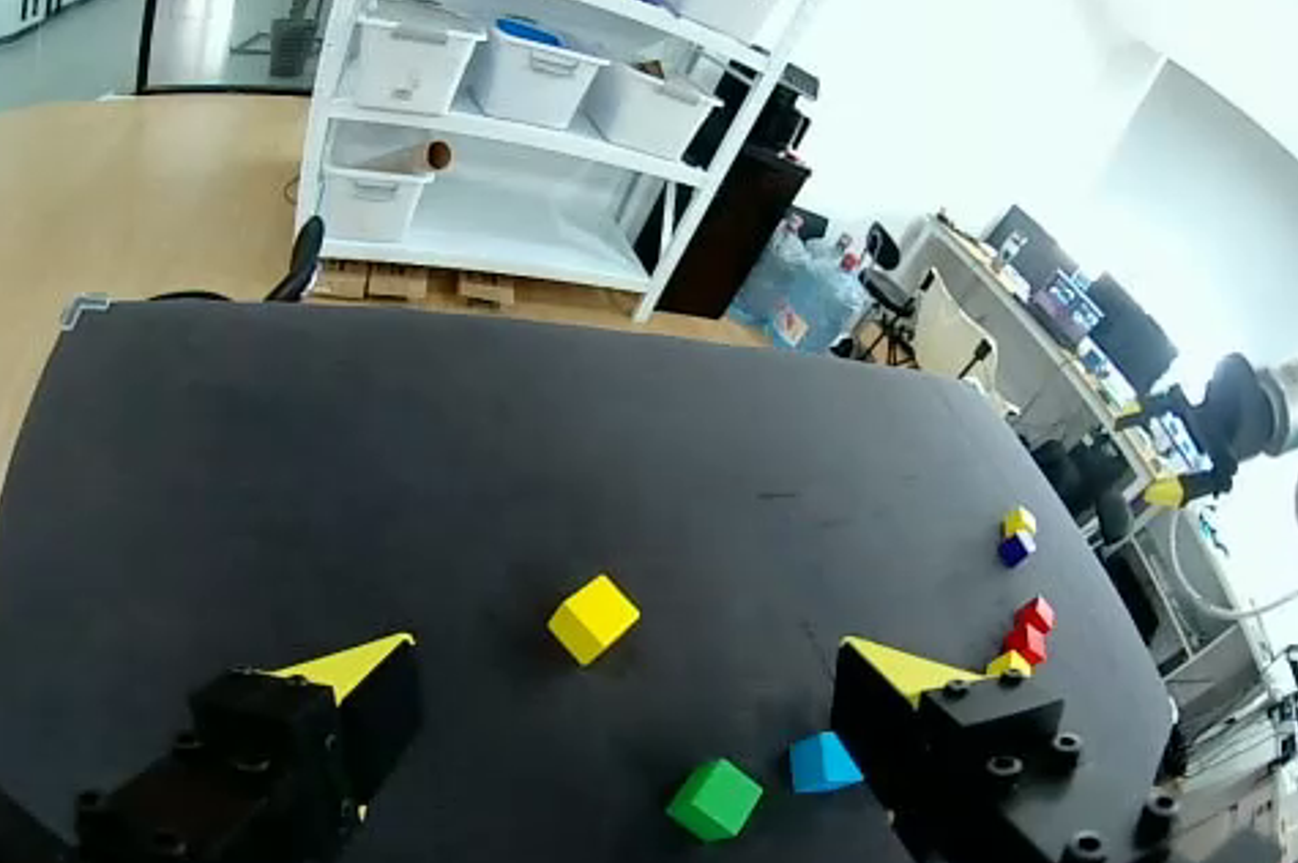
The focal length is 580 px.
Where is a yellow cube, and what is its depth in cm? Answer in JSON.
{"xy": [594, 615], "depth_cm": 27.9}
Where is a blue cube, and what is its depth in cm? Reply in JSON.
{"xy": [826, 766], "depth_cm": 26.1}
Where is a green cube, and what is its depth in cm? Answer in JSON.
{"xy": [717, 798], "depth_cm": 23.1}
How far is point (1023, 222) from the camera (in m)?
2.465
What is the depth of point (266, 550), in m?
0.252
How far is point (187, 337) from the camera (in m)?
0.309
